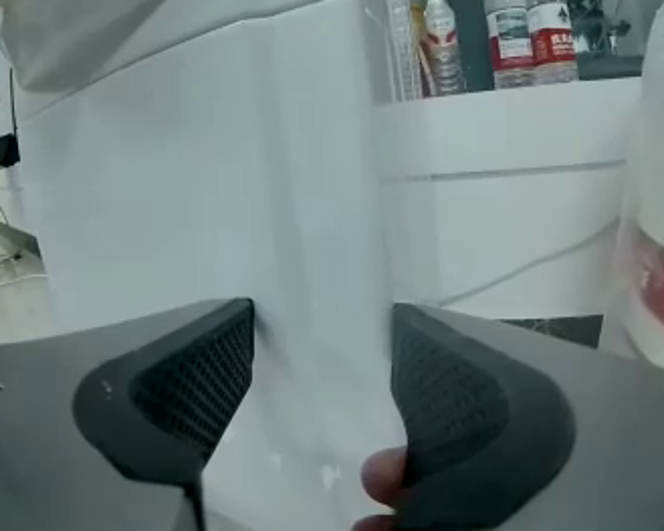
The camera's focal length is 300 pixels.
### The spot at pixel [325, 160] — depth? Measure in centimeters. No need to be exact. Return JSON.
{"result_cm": 9}

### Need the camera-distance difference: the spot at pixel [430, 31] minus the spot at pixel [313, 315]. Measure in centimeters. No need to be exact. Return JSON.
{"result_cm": 31}

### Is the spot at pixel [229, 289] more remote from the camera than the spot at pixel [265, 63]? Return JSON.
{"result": true}

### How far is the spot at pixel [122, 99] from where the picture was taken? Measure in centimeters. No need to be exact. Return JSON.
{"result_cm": 10}

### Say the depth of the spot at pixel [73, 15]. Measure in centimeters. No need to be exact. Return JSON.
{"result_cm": 8}

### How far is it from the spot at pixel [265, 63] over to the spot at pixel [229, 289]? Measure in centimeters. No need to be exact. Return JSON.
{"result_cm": 8}

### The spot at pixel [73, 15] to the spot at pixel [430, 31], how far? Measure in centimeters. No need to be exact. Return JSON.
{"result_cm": 55}

